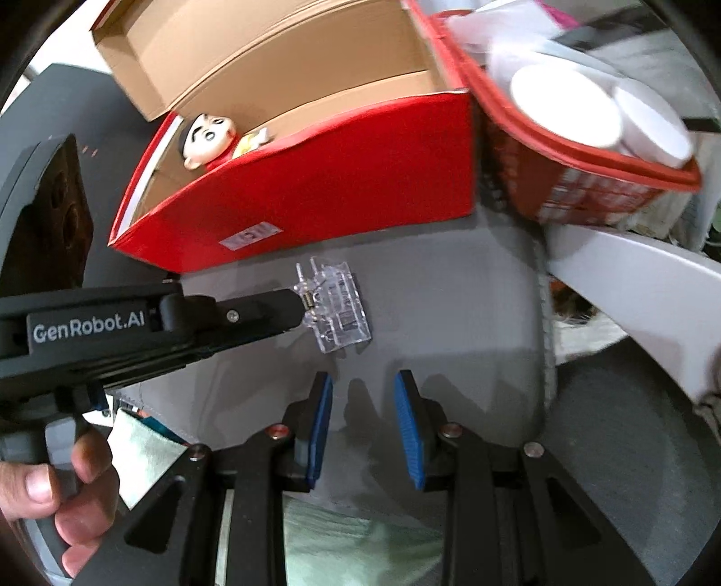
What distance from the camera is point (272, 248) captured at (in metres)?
0.218

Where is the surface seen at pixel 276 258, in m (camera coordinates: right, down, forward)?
(-0.073, -0.040, 0.220)

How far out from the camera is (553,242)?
15.5 cm

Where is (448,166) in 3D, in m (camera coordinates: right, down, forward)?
(0.042, -0.070, 0.120)

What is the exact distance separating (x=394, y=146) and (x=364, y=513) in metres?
0.202

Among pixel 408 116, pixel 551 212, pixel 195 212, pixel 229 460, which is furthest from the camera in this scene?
pixel 195 212

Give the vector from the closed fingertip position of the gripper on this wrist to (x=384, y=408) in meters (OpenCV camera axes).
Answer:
(0.011, 0.023, 0.025)

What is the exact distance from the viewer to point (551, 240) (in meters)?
0.157

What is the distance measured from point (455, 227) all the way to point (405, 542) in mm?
209

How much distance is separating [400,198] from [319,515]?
211mm

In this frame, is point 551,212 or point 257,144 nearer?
point 551,212

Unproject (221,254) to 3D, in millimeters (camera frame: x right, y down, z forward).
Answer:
(-128, -47, 224)

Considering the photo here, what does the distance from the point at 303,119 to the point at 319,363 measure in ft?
0.885

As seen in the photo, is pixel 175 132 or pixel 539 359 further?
pixel 175 132

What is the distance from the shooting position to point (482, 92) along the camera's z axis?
0.084 metres

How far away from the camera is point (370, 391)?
6.32 inches

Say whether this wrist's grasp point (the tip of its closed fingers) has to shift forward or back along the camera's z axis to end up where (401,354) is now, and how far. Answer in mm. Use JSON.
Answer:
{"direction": "forward", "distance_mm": 32}

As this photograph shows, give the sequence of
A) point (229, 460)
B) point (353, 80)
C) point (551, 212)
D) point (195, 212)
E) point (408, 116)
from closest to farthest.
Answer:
point (229, 460) < point (408, 116) < point (551, 212) < point (195, 212) < point (353, 80)

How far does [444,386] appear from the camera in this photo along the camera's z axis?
0.147 meters

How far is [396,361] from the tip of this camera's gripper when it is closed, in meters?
0.037

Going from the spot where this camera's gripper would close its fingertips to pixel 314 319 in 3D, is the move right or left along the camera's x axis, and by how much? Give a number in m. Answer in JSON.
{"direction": "left", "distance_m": 0.033}

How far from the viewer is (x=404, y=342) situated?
16.3 cm

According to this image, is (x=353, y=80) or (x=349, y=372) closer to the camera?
(x=349, y=372)

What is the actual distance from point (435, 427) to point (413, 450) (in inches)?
0.44

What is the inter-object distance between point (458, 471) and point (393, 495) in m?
0.102

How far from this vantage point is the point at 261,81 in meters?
0.222

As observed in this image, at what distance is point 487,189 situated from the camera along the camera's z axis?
0.573 feet
